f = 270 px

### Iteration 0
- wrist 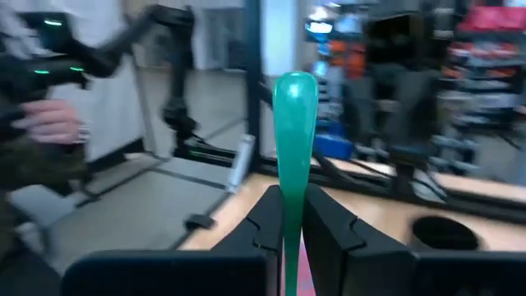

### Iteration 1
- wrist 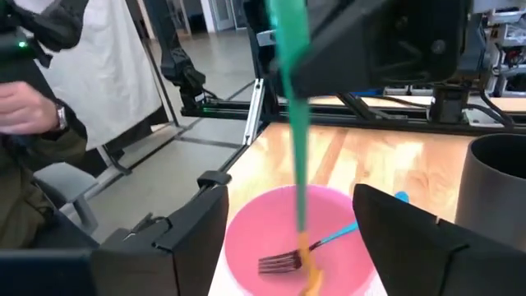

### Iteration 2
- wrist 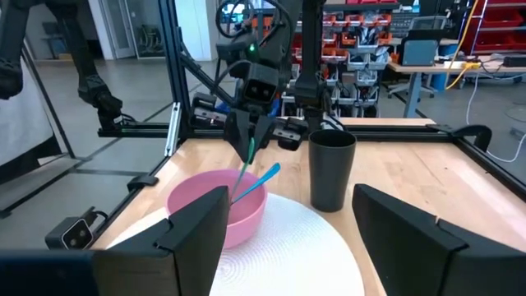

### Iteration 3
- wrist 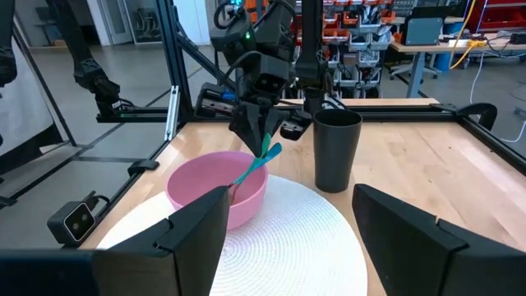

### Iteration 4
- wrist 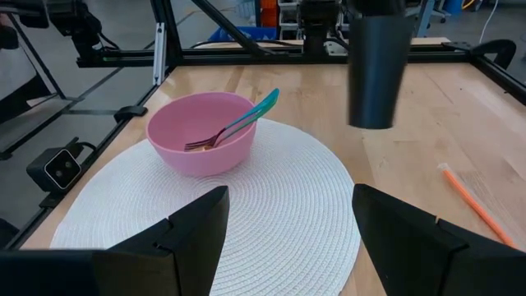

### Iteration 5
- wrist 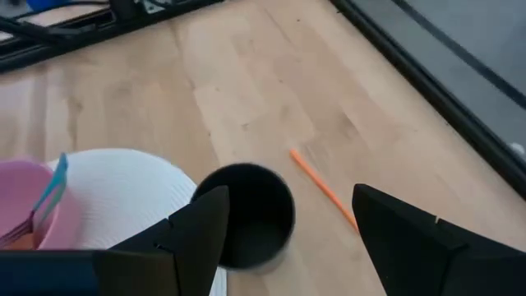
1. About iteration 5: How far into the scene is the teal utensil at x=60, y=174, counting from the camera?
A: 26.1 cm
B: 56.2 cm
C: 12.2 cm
A
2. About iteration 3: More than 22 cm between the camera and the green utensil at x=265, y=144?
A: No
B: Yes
B
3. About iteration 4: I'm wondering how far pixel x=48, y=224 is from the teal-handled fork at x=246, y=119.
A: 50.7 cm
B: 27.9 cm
B
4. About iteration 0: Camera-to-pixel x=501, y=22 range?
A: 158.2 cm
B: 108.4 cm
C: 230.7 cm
A
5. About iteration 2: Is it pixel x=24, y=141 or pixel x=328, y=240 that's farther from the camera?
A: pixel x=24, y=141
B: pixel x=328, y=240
A
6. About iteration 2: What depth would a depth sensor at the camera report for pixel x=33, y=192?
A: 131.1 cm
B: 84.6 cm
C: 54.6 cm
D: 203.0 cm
D
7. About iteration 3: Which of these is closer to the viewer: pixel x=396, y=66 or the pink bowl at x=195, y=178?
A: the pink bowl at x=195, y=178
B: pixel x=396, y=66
A
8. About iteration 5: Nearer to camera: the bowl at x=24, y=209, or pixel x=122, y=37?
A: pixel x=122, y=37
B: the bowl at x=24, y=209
B
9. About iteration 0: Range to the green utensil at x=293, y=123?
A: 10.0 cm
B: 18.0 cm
A
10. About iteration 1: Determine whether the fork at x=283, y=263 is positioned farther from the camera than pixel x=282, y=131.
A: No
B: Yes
A
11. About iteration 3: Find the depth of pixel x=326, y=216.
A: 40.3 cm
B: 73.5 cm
A
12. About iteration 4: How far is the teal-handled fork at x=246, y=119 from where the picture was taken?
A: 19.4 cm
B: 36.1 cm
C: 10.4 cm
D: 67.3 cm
B
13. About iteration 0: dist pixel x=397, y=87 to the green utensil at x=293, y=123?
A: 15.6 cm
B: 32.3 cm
A
